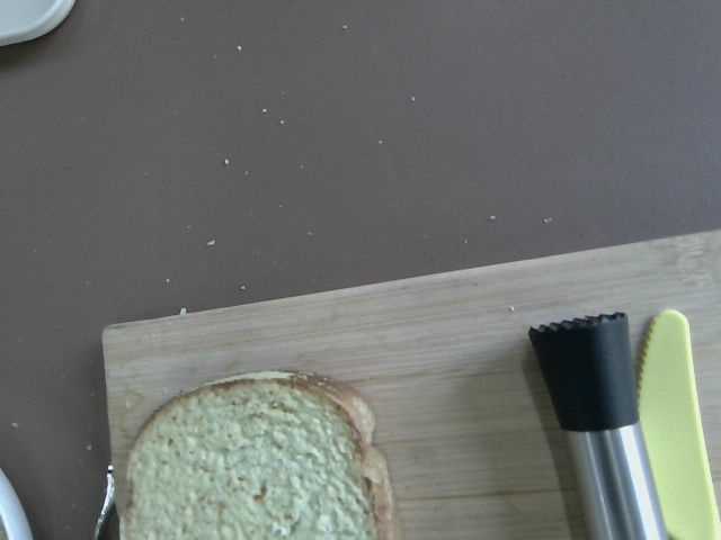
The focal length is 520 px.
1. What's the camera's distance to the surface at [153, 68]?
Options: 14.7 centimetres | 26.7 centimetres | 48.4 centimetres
26.7 centimetres
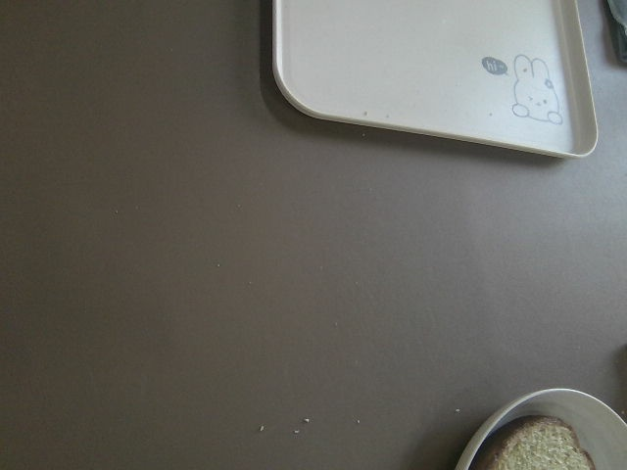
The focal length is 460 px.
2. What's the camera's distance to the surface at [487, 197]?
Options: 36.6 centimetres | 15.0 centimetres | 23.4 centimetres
36.6 centimetres
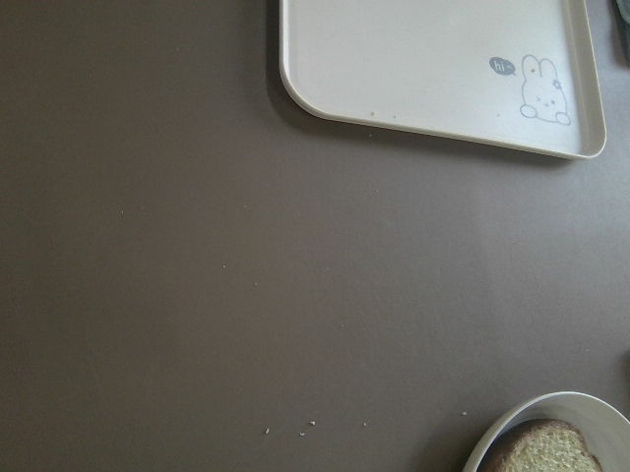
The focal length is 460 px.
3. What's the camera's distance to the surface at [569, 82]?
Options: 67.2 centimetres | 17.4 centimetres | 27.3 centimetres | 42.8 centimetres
42.8 centimetres
